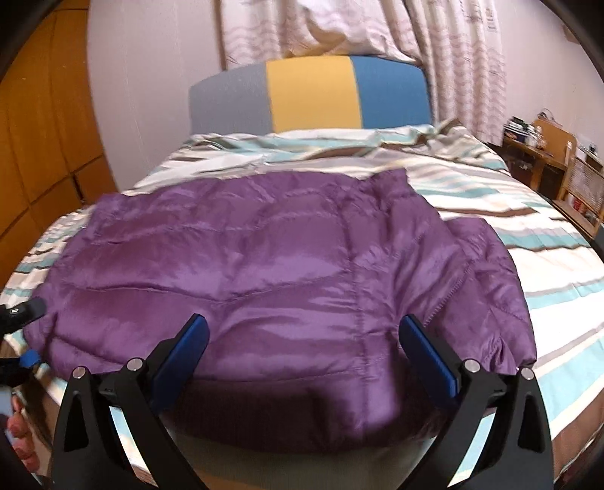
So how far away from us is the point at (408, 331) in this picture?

Approx. 3.7 in

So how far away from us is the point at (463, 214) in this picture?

Approx. 10.7 in

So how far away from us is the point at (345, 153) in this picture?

Approx. 18.4 in

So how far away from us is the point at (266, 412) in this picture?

Approx. 3.5 in

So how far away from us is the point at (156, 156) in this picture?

Approx. 50.6 in

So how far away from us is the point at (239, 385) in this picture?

Approx. 3.9 in

